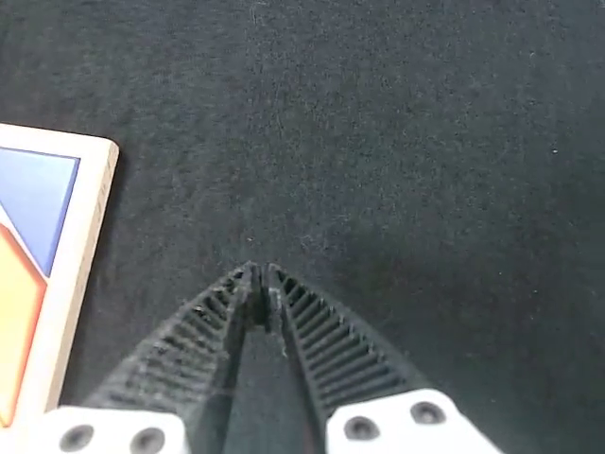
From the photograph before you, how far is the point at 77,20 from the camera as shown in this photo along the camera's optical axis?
0.635 feet

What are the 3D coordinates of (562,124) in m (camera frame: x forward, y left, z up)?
(0.184, -0.114, 0.041)

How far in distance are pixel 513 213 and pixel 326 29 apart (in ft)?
0.370

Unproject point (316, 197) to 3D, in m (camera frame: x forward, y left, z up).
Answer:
(0.176, -0.008, 0.010)

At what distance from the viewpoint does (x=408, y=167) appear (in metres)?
0.179

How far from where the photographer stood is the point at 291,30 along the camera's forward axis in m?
0.193

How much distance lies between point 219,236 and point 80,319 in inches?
2.39

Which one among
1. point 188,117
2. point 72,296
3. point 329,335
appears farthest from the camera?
point 188,117

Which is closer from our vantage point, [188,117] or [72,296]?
[72,296]

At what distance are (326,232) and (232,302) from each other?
2.75 inches

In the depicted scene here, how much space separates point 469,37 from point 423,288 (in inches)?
4.52

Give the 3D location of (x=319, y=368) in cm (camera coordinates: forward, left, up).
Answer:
(9.1, -0.5, -3.1)

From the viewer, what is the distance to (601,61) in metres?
0.191

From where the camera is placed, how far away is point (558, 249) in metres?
0.172

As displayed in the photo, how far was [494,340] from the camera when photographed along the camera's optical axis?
0.539 feet

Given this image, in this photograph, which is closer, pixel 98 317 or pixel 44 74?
pixel 98 317

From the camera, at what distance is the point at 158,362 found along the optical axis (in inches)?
3.55

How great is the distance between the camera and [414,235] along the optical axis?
0.567ft

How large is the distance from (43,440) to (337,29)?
183 millimetres

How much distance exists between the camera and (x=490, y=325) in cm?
16.5

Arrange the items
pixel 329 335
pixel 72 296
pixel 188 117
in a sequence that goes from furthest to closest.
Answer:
pixel 188 117, pixel 72 296, pixel 329 335

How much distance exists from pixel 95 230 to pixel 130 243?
0.014 meters
